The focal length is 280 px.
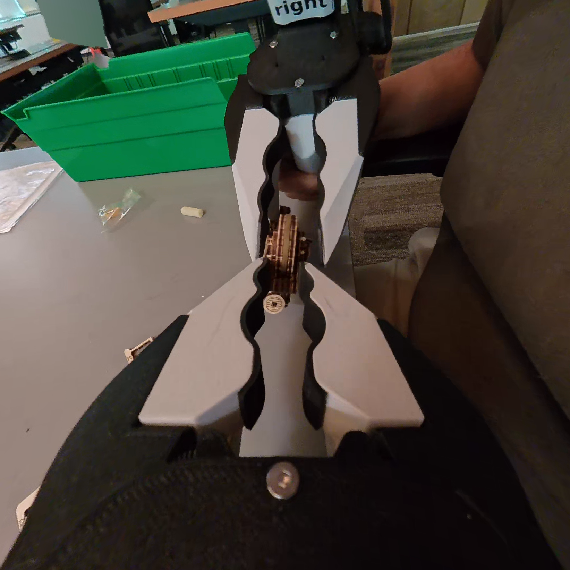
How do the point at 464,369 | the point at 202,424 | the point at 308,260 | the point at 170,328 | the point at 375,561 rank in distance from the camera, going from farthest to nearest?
1. the point at 308,260
2. the point at 464,369
3. the point at 170,328
4. the point at 202,424
5. the point at 375,561

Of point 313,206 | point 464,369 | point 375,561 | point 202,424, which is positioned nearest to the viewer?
point 375,561

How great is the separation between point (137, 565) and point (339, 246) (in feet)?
0.78

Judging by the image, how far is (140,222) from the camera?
334 millimetres

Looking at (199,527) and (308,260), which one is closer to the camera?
(199,527)

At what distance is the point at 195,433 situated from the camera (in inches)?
2.44

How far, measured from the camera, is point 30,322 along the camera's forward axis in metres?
0.26

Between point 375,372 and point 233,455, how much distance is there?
0.04m

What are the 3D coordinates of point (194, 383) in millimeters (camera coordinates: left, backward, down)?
(23, -72, 26)

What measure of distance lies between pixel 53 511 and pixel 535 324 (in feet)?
0.48

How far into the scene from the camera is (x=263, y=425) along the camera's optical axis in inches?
6.63

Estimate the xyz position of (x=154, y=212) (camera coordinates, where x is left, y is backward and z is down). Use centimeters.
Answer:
(15.8, -34.4, -8.8)

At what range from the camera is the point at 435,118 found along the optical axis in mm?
272

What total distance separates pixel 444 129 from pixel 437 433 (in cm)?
32.6

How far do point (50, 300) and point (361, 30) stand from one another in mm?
1997

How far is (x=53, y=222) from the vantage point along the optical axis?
1.206 feet

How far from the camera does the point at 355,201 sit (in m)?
1.48

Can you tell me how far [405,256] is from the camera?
1176mm

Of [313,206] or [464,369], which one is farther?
[313,206]

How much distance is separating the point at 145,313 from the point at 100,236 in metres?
0.15

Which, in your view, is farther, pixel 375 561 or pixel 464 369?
pixel 464 369

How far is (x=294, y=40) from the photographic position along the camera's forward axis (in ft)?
0.61

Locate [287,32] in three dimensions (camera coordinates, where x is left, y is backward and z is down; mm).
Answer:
(-2, -189, -168)
